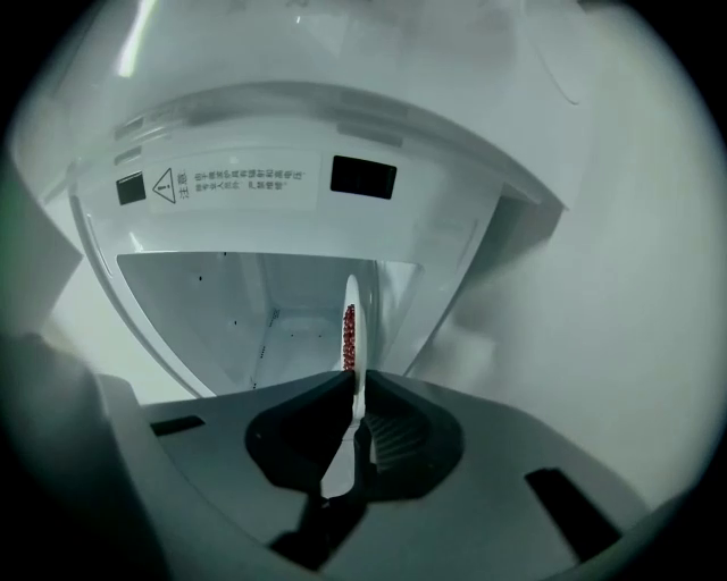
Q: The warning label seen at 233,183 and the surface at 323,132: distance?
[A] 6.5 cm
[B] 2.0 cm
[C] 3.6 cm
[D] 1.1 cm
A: C
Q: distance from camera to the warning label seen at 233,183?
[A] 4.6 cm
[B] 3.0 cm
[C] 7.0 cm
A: A
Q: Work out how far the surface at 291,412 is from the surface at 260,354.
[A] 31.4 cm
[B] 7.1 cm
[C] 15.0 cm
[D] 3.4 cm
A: A
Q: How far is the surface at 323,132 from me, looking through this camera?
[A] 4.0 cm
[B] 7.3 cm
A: A
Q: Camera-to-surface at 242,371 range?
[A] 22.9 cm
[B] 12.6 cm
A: A
